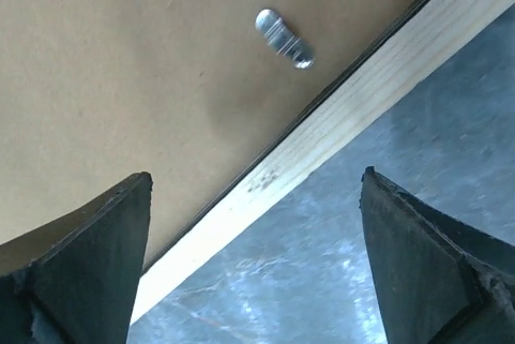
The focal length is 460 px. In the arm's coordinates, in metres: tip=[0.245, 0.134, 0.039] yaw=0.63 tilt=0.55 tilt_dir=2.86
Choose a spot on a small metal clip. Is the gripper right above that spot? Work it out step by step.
Small metal clip: pixel (286, 42)
Spot straight below the gripper: (273, 155)
Gap right in the picture ≈ 0.002 m
Gap up in the picture ≈ 0.040 m
Picture right, in the arm's axes = (cos(yaw), sin(yaw)) = (cos(0.63), sin(0.63)) = (0.808, 0.589)
Picture up, in the arm's axes = (-sin(yaw), cos(yaw)) = (-0.589, 0.808)
Move = gap right × picture right + gap up × picture up = 0.002 × (0.808, 0.589) + 0.040 × (-0.589, 0.808) = (-0.022, 0.033) m
Goal = tip + move = (0.245, 0.134) + (-0.022, 0.033) = (0.223, 0.167) m
Distance to move = √((-0.022)² + 0.033²) = 0.040 m
Lined up (within 0.02 m)? 0.040 ≥ 0.02, so no
